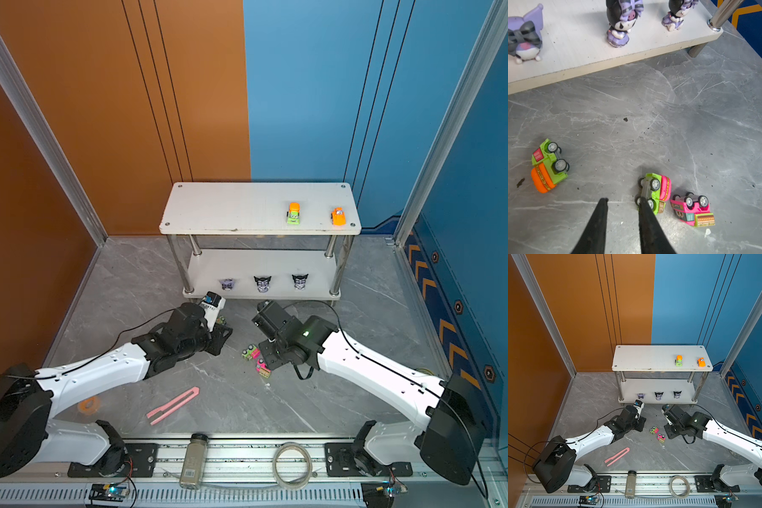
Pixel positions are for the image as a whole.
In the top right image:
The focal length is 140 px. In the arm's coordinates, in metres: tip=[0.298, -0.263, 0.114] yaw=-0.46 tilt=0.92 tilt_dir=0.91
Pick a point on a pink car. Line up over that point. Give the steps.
Pink car: at (690, 209)
Going straight down, the gripper lands at: (601, 200)
Offset right in the picture ≈ 0.112 m
Offset up in the picture ≈ -0.009 m
Picture right, in the arm's axes = (cos(yaw), sin(yaw)) = (cos(-0.46), sin(-0.46)) = (0.896, -0.444)
Picture up, in the arm's axes = (-sin(yaw), cos(yaw)) = (0.444, 0.896)
Move = offset right × picture right + offset up × picture up = 0.112 × (0.896, -0.444) + (-0.009) × (0.444, 0.896) = (0.096, -0.058) m
New position = tip + move = (0.298, -0.263) + (0.096, -0.058) = (0.394, -0.321) m
Distance to move = √(0.096² + (-0.058)²) = 0.112 m
Lined up before the move (within 0.02 m)? 0.112 ≥ 0.02, so no
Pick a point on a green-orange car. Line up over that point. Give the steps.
Green-orange car: at (549, 165)
Going straight down, the gripper lands at: (601, 200)
Offset right in the picture ≈ -0.063 m
Offset up in the picture ≈ 0.036 m
Picture right, in the arm's axes = (cos(yaw), sin(yaw)) = (cos(-0.46), sin(-0.46)) = (0.896, -0.444)
Picture up, in the arm's axes = (-sin(yaw), cos(yaw)) = (0.444, 0.896)
Move = offset right × picture right + offset up × picture up = -0.063 × (0.896, -0.444) + 0.036 × (0.444, 0.896) = (-0.040, 0.060) m
New position = tip + move = (0.298, -0.263) + (-0.040, 0.060) = (0.258, -0.203) m
Distance to move = √((-0.040)² + 0.060²) = 0.072 m
Lined up before the move (within 0.02 m)? 0.072 ≥ 0.02, so no
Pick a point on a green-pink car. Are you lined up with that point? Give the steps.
Green-pink car: at (655, 191)
Going straight down, the gripper lands at: (601, 200)
Offset right in the picture ≈ 0.064 m
Offset up in the picture ≈ 0.010 m
Picture right, in the arm's axes = (cos(yaw), sin(yaw)) = (cos(-0.46), sin(-0.46)) = (0.896, -0.444)
Picture up, in the arm's axes = (-sin(yaw), cos(yaw)) = (0.444, 0.896)
Move = offset right × picture right + offset up × picture up = 0.064 × (0.896, -0.444) + 0.010 × (0.444, 0.896) = (0.062, -0.019) m
New position = tip + move = (0.298, -0.263) + (0.062, -0.019) = (0.360, -0.282) m
Distance to move = √(0.062² + (-0.019)²) = 0.065 m
Lined up (within 0.02 m)? 0.065 ≥ 0.02, so no
